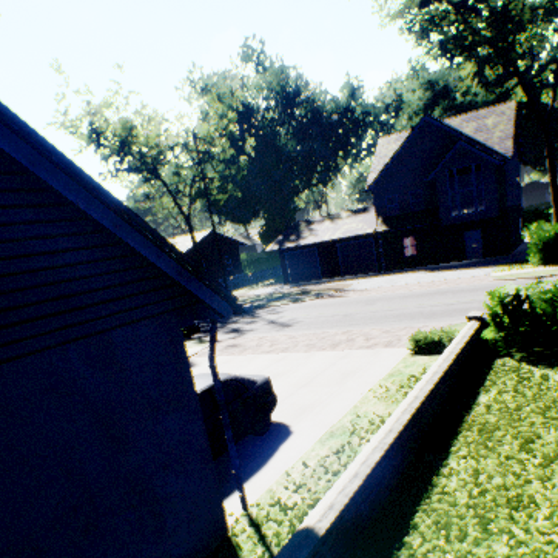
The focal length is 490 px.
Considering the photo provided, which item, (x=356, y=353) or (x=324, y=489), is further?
(x=356, y=353)

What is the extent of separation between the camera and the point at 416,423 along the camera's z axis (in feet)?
28.8

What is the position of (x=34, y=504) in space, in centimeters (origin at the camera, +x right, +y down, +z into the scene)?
(-247, 229, 471)

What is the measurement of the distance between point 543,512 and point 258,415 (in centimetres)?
612

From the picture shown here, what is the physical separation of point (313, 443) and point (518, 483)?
411cm

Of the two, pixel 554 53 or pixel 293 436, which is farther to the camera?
pixel 554 53

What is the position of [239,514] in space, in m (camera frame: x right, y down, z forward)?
(-0.64, 3.85, 7.52)

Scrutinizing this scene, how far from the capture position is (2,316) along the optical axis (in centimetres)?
483

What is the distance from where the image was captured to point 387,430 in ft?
25.6

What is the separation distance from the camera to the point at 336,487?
6235 millimetres

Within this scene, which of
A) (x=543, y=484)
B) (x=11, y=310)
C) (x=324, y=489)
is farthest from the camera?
(x=324, y=489)

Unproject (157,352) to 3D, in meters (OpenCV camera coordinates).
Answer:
(-1.59, 1.00, 6.44)

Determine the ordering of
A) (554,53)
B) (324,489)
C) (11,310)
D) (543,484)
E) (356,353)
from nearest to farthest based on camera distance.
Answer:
(11,310) < (543,484) < (324,489) < (356,353) < (554,53)

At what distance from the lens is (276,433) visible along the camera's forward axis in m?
10.7

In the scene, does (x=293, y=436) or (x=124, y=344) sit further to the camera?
(x=293, y=436)

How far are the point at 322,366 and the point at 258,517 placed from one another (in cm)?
870

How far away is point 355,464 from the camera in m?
6.80

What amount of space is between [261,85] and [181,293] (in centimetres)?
6799

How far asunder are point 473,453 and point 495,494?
4.03 feet

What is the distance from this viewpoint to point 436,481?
7346 mm

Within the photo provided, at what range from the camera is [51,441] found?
499 centimetres

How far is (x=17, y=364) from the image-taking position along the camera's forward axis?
4.85 meters

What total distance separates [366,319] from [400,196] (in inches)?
859
